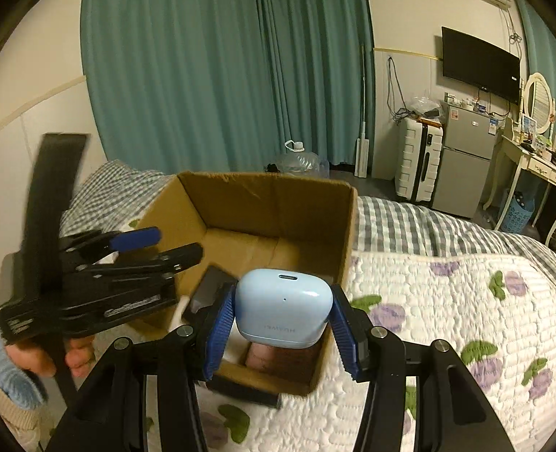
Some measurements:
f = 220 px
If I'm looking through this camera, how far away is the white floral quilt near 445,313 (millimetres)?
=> About 186 millimetres
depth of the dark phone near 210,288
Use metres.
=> About 0.252 metres
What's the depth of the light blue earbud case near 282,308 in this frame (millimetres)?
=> About 104 millimetres
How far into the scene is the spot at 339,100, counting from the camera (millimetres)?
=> About 1679 millimetres
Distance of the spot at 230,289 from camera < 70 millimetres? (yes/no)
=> No
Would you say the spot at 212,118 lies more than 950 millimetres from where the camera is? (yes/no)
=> Yes
